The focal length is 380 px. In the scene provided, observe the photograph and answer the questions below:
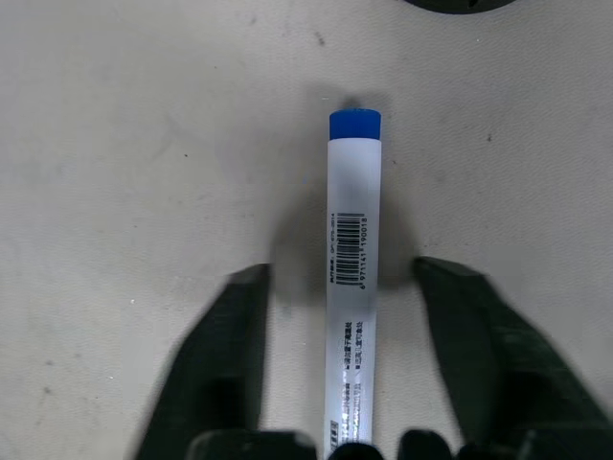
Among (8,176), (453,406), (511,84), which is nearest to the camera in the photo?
(453,406)

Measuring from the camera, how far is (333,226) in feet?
0.339

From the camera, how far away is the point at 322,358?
115mm

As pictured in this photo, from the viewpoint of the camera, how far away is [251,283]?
0.087m

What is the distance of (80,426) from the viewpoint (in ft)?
0.438

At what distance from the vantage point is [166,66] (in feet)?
0.378

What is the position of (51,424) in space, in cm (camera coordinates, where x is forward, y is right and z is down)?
(13.5, -9.2, 6.9)

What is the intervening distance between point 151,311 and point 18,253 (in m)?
0.052

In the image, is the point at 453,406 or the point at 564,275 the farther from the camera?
the point at 564,275

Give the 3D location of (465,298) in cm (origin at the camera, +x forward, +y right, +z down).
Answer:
(8.1, 3.4, 1.4)

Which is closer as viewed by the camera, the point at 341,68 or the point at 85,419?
the point at 341,68

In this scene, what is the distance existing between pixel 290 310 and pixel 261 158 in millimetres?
47

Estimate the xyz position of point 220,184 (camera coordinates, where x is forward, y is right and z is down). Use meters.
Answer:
(0.117, -0.027, -0.015)

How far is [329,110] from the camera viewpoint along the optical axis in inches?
4.33

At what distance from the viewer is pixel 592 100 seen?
0.104 metres

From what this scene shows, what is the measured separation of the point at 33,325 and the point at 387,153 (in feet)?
0.435

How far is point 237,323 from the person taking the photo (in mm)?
73

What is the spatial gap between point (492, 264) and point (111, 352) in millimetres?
126

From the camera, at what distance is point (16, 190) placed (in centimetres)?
12.6

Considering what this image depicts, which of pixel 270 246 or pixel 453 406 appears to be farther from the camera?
pixel 270 246

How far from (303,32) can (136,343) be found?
11.2 centimetres

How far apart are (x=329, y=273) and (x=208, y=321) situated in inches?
1.60

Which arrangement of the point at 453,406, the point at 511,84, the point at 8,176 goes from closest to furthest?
the point at 453,406 → the point at 511,84 → the point at 8,176
